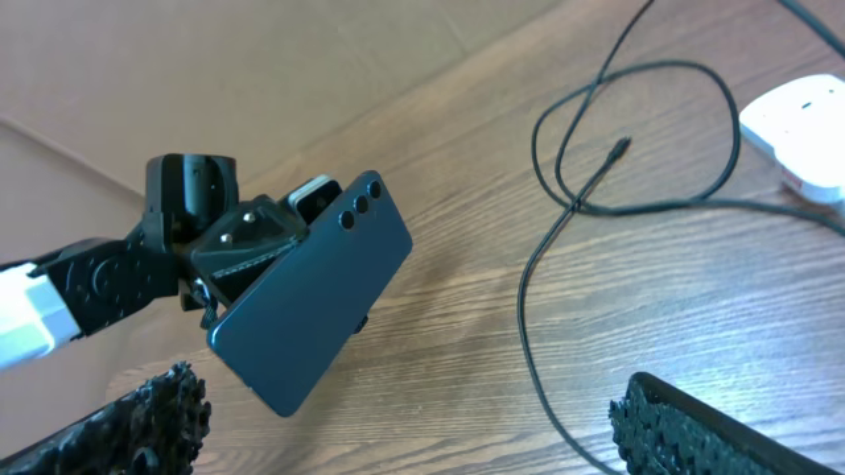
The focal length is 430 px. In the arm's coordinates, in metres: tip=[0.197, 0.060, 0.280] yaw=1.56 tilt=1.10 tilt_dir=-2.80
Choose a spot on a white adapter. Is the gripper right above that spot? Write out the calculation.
White adapter: pixel (794, 118)
Going straight down, the gripper lands at: (650, 469)
Error right in the picture ≈ 0.166 m
Error up in the picture ≈ 0.230 m
Picture right, in the arm's axes = (cos(yaw), sin(yaw)) = (cos(1.56), sin(1.56)) = (0.011, 1.000)
Picture up, in the arm's axes = (-sin(yaw), cos(yaw)) = (-1.000, 0.011)
Move = error right · picture right + error up · picture up = 0.166 · (0.011, 1.000) + 0.230 · (-1.000, 0.011) = (-0.228, 0.169) m
Target = tip + move = (0.197, 0.060) + (-0.228, 0.169) = (-0.031, 0.229) m
Distance to move = √((-0.228)² + 0.169²) = 0.284 m
Lined up (within 0.02 m)? 0.284 ≥ 0.02, so no
